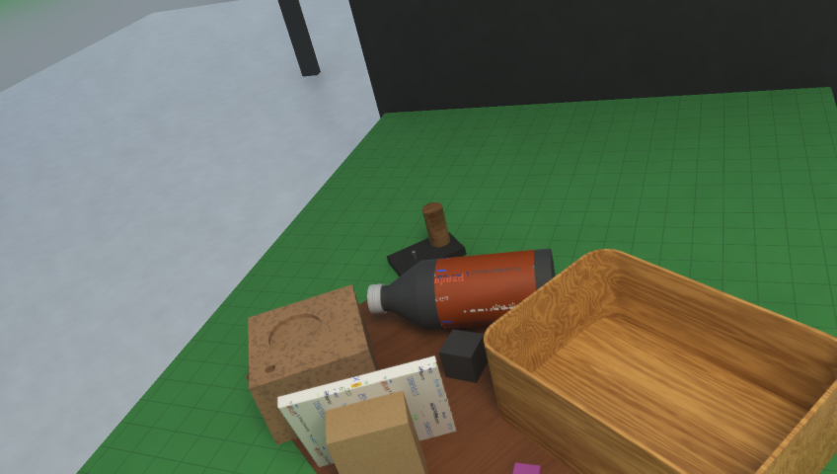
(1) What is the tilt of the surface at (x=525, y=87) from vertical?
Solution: about 0°
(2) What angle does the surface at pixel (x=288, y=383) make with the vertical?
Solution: about 0°
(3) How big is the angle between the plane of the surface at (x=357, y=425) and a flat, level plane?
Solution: about 0°
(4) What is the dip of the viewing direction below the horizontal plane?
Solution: about 32°
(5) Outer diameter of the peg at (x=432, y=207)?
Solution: about 0.9in
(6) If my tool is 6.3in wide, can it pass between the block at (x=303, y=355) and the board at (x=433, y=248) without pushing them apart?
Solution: no
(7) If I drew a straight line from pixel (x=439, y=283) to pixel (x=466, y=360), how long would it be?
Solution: about 3.1in
